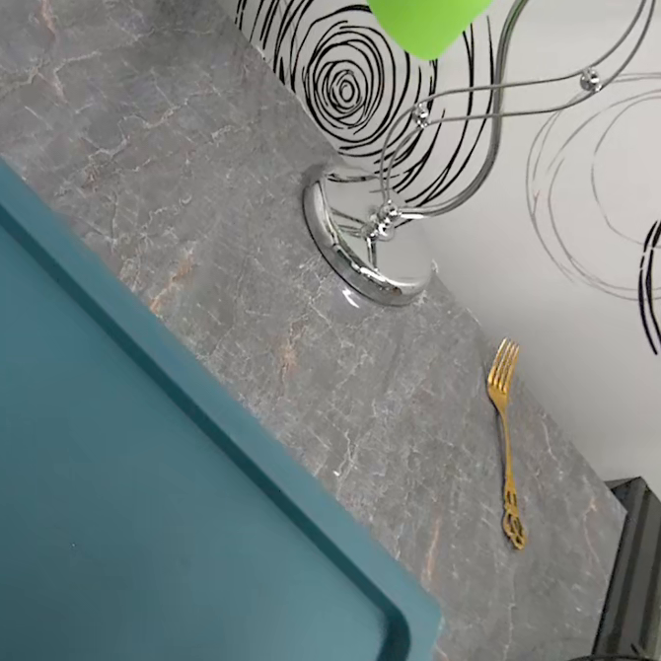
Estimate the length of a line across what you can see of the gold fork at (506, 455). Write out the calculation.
True size ≈ 19.1 cm
Edge pixels: (502, 340), (510, 542)
Size in pixels = sqrt((510 - 502)^2 + (542 - 340)^2) = 202 px
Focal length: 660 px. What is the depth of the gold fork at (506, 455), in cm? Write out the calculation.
Depth = focal length * true size / size in pixels = 660 * 19.1 / 202 = 62.4 cm
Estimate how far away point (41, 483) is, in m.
0.121
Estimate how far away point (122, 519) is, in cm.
12.7
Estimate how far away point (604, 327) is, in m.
0.691
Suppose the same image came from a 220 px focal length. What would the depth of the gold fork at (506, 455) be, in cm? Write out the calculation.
Depth = focal length * true size / size in pixels = 220 * 19.1 / 202 = 20.8 cm
